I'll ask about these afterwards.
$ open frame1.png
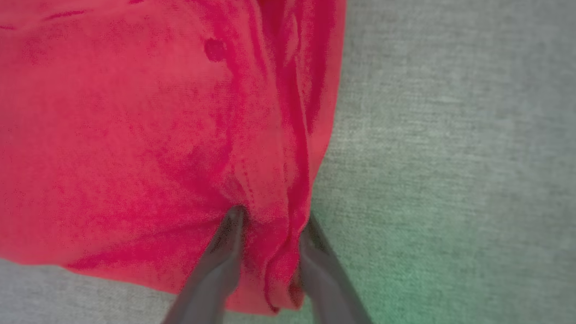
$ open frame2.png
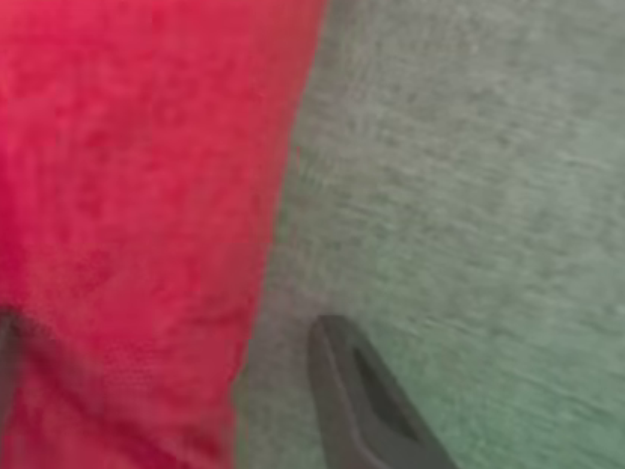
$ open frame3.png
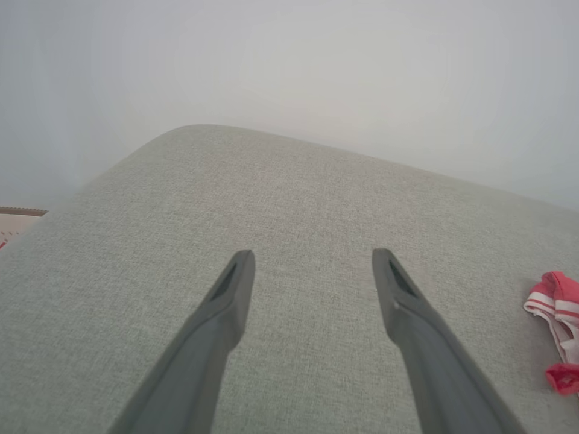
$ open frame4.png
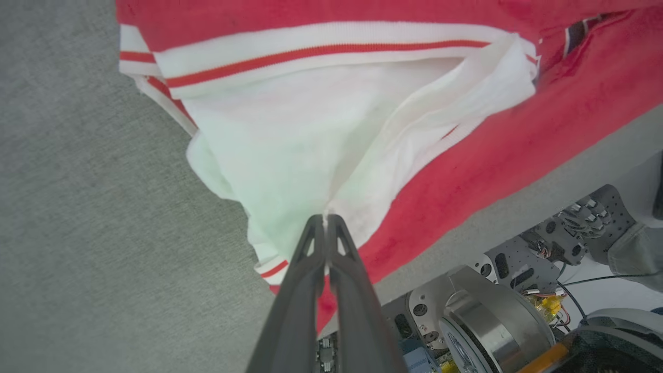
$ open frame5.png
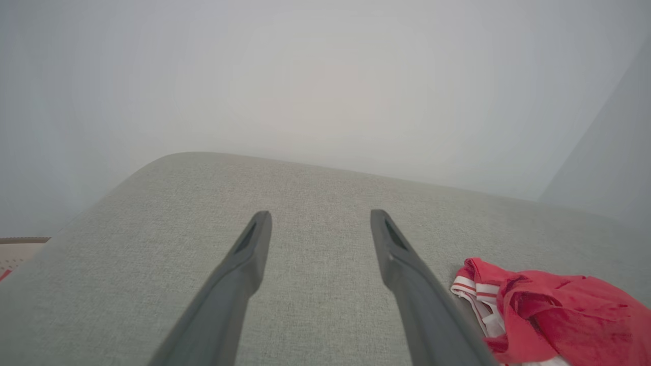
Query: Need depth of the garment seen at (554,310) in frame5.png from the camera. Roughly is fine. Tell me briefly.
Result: I'd say 203 millimeters.
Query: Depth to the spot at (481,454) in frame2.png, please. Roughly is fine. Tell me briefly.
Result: Roughly 98 millimeters.
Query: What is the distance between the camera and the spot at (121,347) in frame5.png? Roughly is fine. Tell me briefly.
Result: 180 millimeters, roughly.
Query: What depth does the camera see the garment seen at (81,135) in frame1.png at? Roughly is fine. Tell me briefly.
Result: Looks like 91 millimeters.
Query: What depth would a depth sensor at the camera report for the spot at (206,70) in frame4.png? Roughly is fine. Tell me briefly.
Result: The spot at (206,70) in frame4.png sits about 102 millimeters away.
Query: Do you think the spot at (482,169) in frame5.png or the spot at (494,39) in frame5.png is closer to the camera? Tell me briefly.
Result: The spot at (494,39) in frame5.png.
